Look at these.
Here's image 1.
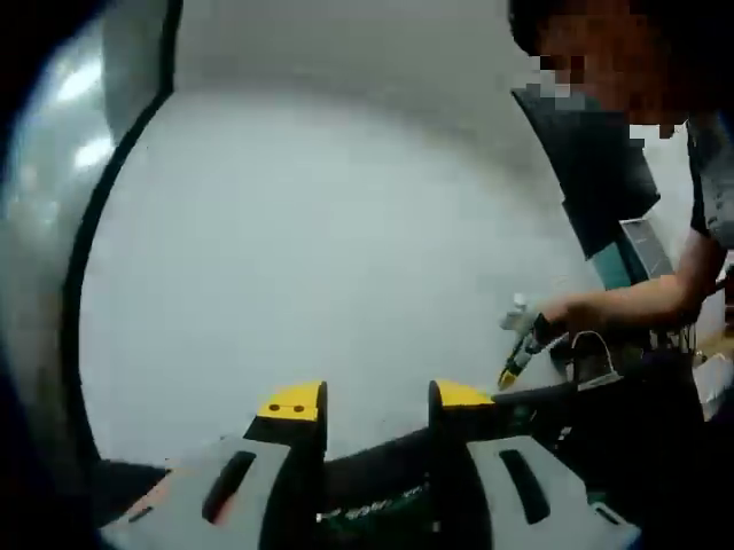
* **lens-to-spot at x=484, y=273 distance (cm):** 98.6
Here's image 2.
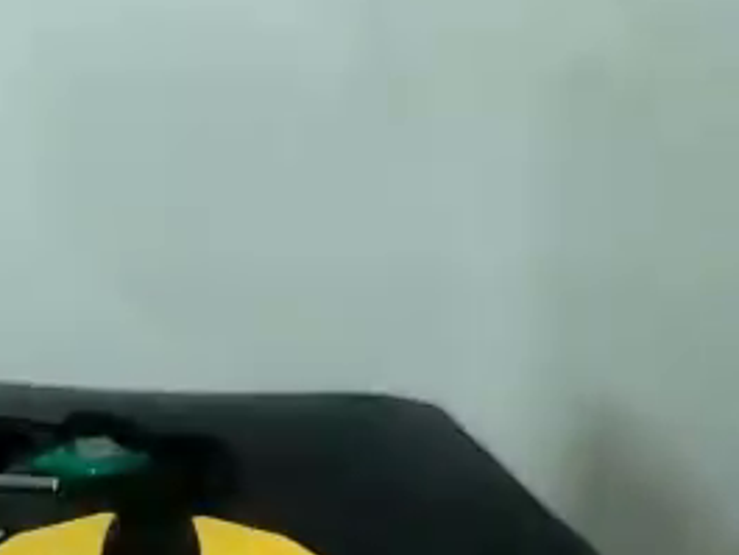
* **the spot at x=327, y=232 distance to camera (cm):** 57.8
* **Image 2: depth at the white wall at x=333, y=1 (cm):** 56.3
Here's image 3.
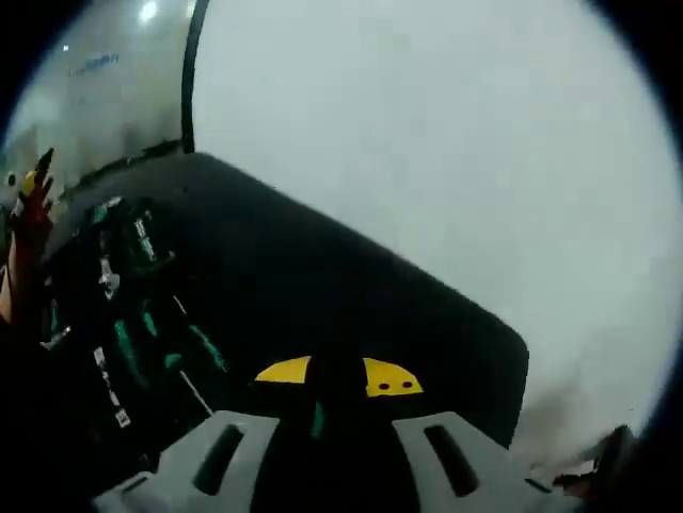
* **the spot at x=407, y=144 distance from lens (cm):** 27.8
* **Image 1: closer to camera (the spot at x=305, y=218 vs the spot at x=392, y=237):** spot at x=305, y=218
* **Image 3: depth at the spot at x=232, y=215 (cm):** 37.7
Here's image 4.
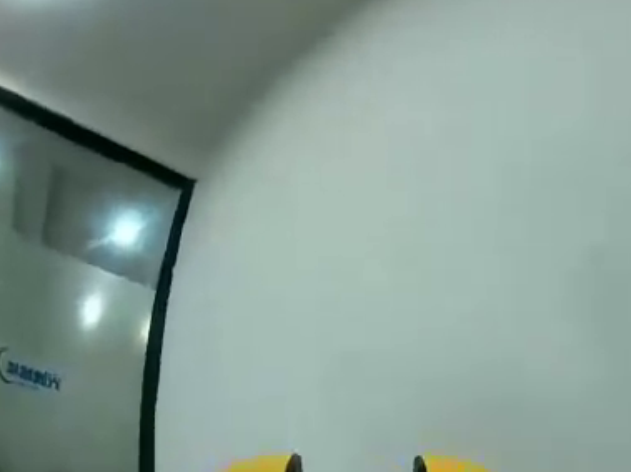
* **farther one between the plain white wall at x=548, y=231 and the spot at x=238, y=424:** spot at x=238, y=424
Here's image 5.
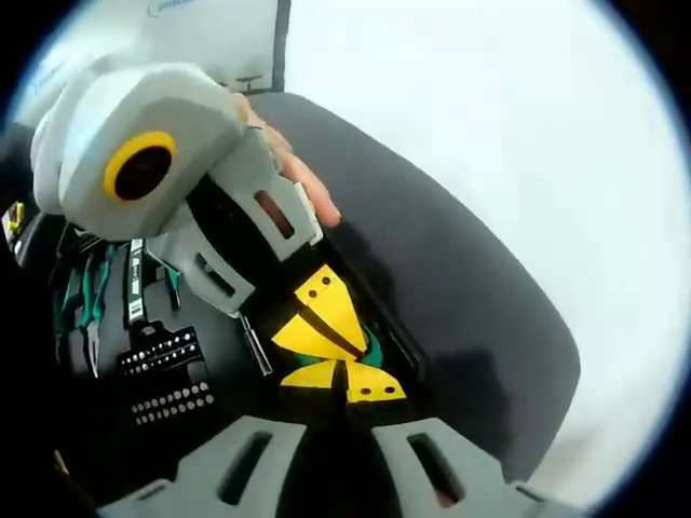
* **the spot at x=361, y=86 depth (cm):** 41.5
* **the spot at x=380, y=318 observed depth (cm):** 15.2
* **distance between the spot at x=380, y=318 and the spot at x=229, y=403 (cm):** 11.6
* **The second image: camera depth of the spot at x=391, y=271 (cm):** 59.1
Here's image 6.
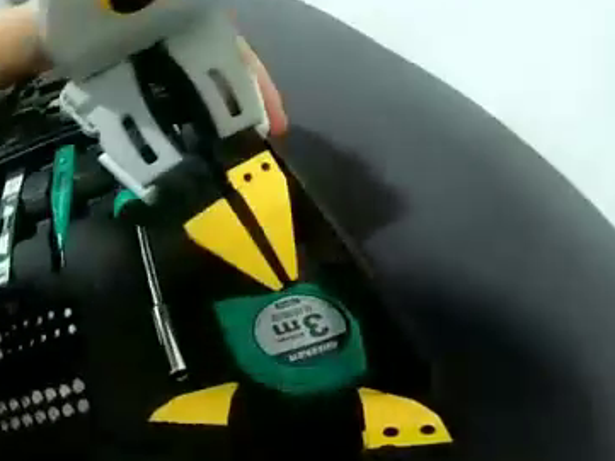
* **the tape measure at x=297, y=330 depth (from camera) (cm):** 13.3
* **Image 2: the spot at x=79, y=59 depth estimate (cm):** 52.6
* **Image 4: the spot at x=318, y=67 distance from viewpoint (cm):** 100.9
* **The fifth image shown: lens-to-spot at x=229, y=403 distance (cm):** 10.6
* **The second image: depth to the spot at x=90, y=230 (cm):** 54.0
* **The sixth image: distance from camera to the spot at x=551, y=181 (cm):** 25.6
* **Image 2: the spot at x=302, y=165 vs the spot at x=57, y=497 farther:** spot at x=302, y=165
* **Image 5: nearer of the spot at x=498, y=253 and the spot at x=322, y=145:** spot at x=498, y=253
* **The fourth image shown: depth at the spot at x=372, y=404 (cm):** 38.9
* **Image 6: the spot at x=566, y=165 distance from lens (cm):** 27.3
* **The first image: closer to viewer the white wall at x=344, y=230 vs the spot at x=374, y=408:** spot at x=374, y=408
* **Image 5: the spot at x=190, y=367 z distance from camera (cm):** 11.3
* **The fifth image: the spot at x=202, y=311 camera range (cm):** 13.9
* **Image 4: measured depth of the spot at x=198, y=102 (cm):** 138.4
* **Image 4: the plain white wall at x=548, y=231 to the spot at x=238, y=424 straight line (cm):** 60.5
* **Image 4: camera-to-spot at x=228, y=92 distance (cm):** 136.1
